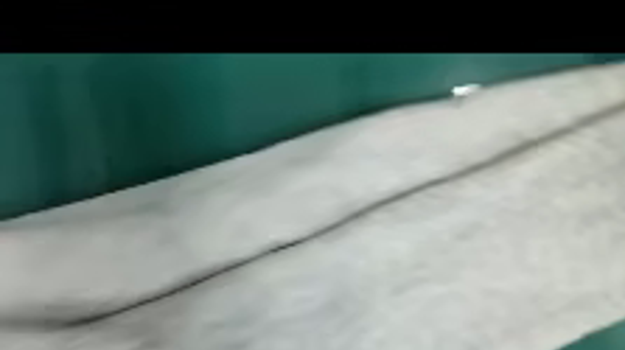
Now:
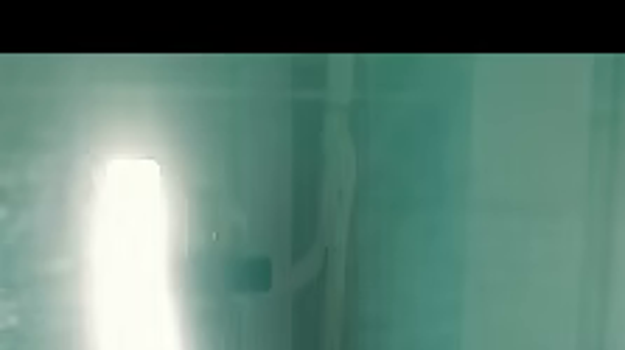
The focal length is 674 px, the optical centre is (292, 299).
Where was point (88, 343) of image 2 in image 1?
out of view
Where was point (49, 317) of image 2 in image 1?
out of view
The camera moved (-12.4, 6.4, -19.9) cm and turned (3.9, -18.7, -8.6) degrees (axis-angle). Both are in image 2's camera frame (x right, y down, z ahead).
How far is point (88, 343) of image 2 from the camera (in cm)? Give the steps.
In image 1: out of view, so can't triangulate
Depth by eye: about 40.0 cm
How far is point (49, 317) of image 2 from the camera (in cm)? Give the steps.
In image 1: out of view, so can't triangulate
Depth by eye: about 39.8 cm
